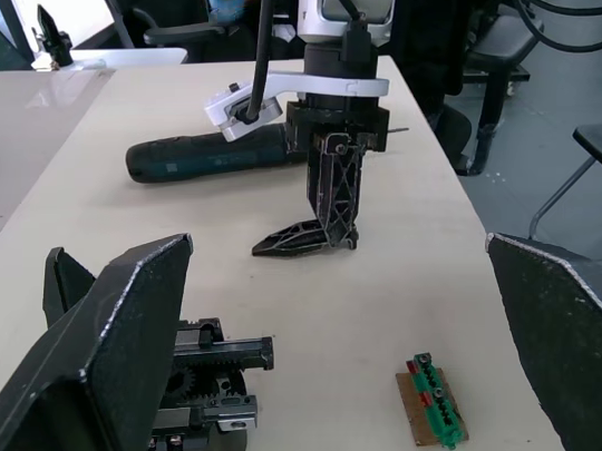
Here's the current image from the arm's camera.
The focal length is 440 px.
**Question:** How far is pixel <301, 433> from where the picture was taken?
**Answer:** 227 mm.

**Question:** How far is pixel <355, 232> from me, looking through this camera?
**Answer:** 320 mm.

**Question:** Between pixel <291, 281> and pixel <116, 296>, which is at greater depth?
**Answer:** Pixel <291, 281>.

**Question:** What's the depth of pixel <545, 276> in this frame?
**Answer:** 78 mm.

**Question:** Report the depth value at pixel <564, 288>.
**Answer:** 72 mm.

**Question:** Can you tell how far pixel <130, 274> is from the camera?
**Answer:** 71 mm.

